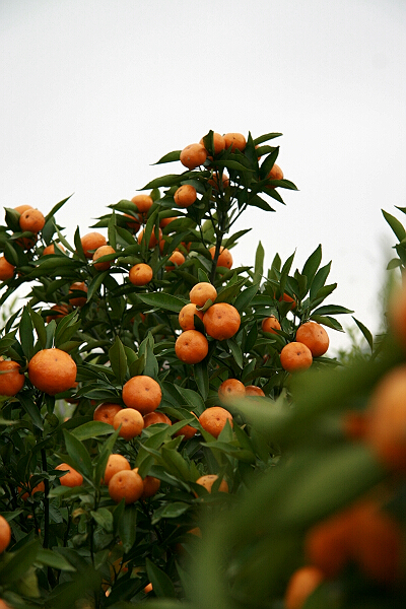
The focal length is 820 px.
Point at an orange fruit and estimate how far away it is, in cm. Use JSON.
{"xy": [52, 370], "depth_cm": 99.1}
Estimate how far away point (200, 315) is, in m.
1.087
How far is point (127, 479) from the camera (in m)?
0.847
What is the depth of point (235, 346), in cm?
110.4
